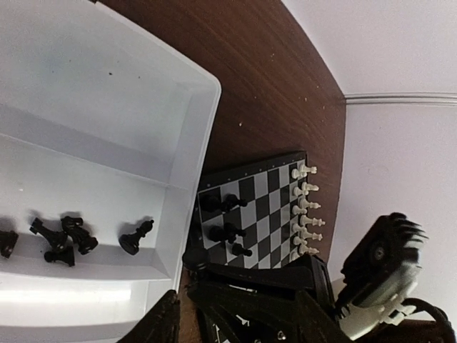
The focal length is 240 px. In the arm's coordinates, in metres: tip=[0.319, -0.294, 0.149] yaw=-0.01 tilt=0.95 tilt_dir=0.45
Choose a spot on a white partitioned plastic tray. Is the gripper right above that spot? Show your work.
White partitioned plastic tray: pixel (107, 111)
Spot straight below the gripper: (110, 236)
Offset right in the picture ≈ -0.001 m
Offset up in the picture ≈ 0.102 m
Picture right, in the arm's axes = (cos(yaw), sin(yaw)) = (cos(-0.01), sin(-0.01)) = (1.000, -0.010)
Picture up, in the arm's axes = (-sin(yaw), cos(yaw)) = (0.010, 1.000)
Move = offset right × picture right + offset up × picture up = -0.001 × (1.000, -0.010) + 0.102 × (0.010, 1.000) = (0.000, 0.102) m
New position = tip + move = (0.319, -0.294) + (0.000, 0.102) = (0.319, -0.192) m
Distance to move = √(0.000² + 0.102²) = 0.102 m
Lined up (within 0.02 m)? 0.102 ≥ 0.02, so no
